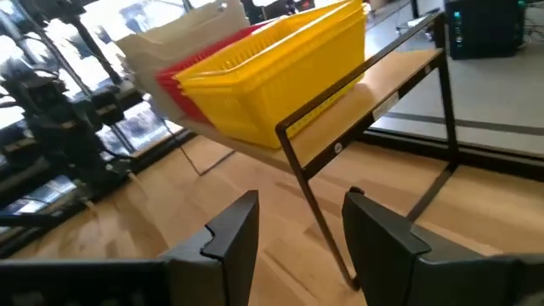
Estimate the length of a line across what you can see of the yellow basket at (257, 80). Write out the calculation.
Physical span ≈ 16.1 cm
Edge pixels: (210, 120), (364, 35)
Span in pixels = √((364 - 210)² + (120 - 35)²) = 176 px
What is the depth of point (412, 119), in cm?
185.7
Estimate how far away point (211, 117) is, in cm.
27.0
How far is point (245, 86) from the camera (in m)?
0.19
